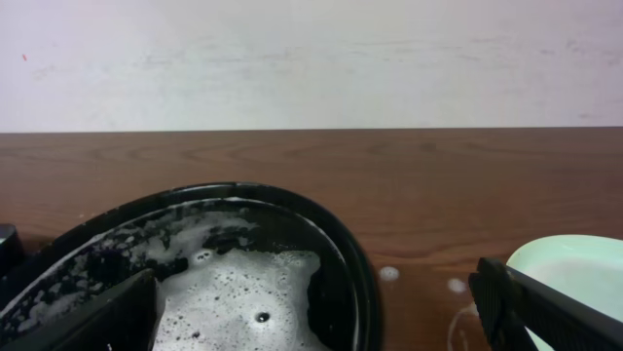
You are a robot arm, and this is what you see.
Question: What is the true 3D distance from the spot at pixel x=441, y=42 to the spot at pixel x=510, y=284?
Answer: 53.9 centimetres or so.

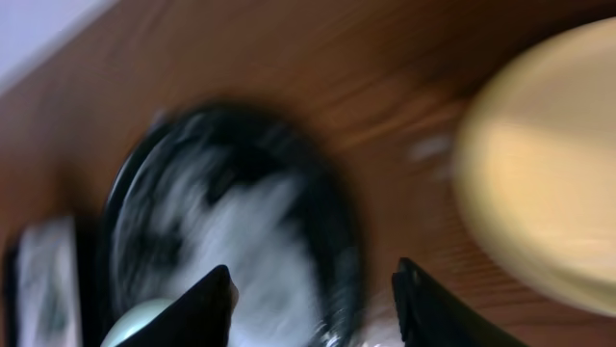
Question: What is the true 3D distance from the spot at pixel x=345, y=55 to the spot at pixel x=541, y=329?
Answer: 27.0 centimetres or so.

